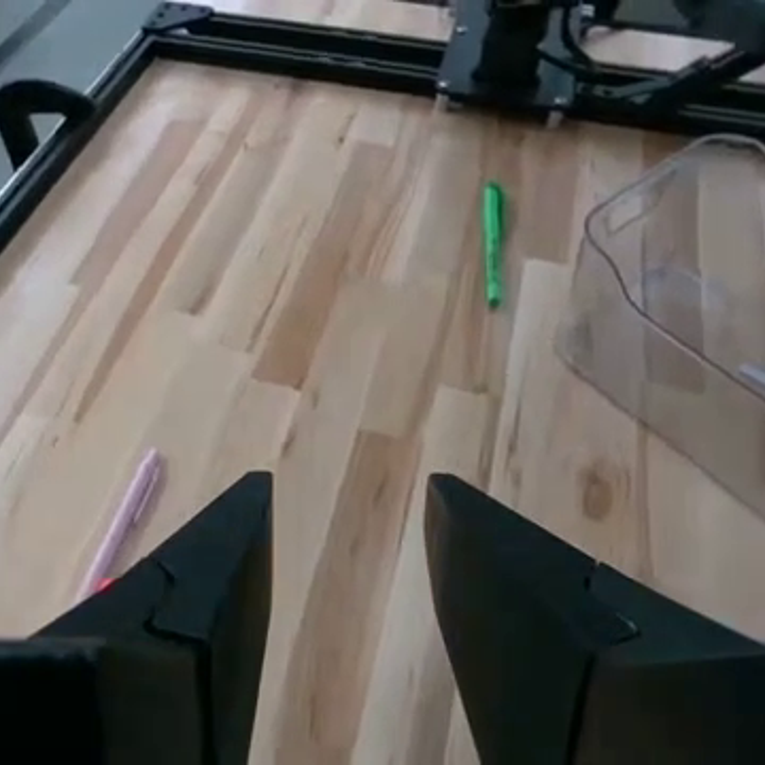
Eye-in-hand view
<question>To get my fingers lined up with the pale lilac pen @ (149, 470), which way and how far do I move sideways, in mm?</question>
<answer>Left by 105 mm</answer>
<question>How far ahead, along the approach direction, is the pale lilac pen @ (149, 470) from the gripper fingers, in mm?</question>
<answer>295 mm</answer>
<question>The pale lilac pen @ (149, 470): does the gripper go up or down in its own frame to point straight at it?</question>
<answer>Down</answer>
